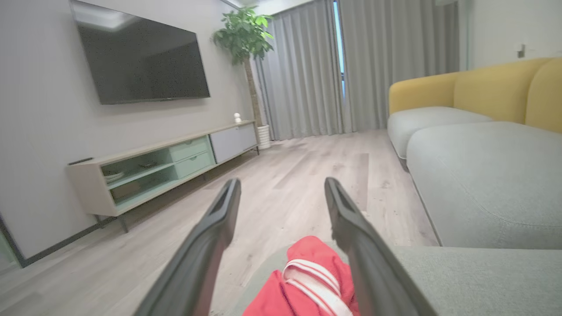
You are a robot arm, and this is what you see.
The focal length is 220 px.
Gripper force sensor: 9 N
1. what depth is the point at 92,256 at
About 1.21 meters
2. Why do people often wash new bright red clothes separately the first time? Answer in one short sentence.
The dye can run and stain other clothes.
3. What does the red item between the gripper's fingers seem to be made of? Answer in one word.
Fabric
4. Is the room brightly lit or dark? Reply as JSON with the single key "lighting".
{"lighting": "bright"}
5. When you look at this picture and think about how far things are from the camera, which would you say is nearer, the point at 509,20 or the point at 90,251?
The point at 90,251
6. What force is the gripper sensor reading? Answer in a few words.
9 N
7. What distance is the low console near 188,151 from the camera at?
About 1.92 meters
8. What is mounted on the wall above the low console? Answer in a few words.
A black flat-screen TV
9. Work out how far the point at 108,201 is from the camera's viewpoint.
About 1.35 meters
